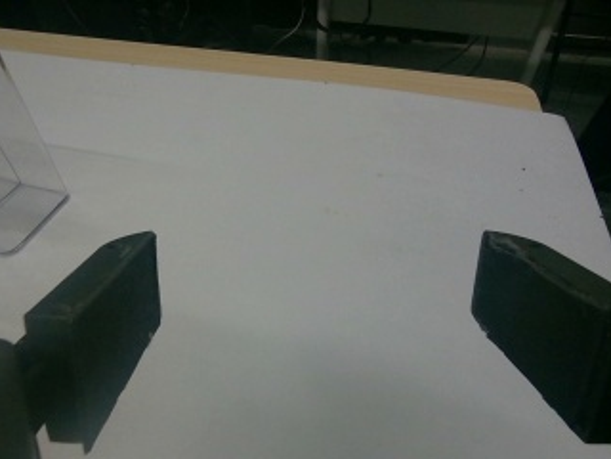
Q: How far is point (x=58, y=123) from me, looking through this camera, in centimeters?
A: 33.0 centimetres
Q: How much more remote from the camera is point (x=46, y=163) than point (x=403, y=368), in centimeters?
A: 5.0 centimetres
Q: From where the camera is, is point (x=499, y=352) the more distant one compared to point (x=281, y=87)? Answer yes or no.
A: no
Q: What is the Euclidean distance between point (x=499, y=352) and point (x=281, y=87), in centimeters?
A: 28.1 centimetres
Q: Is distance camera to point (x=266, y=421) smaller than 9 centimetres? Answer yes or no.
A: no
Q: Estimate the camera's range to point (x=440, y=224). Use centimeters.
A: 25.8 centimetres
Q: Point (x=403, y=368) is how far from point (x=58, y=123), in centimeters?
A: 32.4 centimetres
